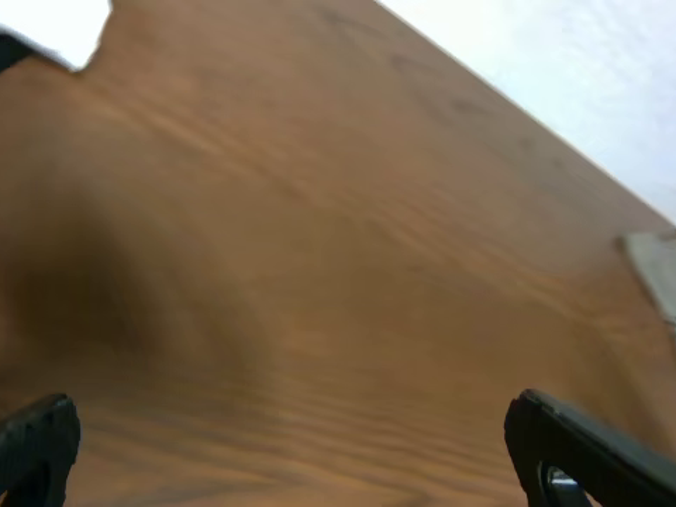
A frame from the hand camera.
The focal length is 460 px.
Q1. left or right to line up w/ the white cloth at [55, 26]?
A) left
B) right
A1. A

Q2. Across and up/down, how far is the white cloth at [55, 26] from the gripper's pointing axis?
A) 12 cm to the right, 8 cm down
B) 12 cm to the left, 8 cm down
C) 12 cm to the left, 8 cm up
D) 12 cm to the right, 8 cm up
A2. C

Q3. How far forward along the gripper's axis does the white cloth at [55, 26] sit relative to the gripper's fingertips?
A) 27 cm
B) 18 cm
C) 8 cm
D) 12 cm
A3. B

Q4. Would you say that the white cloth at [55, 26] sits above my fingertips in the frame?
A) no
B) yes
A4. B

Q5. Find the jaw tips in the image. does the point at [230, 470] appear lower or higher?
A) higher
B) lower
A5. B

